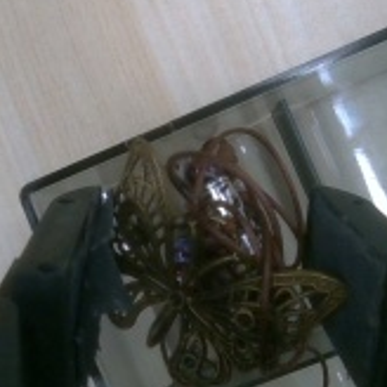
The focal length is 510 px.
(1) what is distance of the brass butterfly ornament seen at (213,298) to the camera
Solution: Measured from the camera, the brass butterfly ornament seen at (213,298) is 9.7 cm away.
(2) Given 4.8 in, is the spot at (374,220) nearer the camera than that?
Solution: Yes
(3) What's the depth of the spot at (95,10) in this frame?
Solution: From the viewpoint of this photo, the spot at (95,10) is 14.9 cm away.
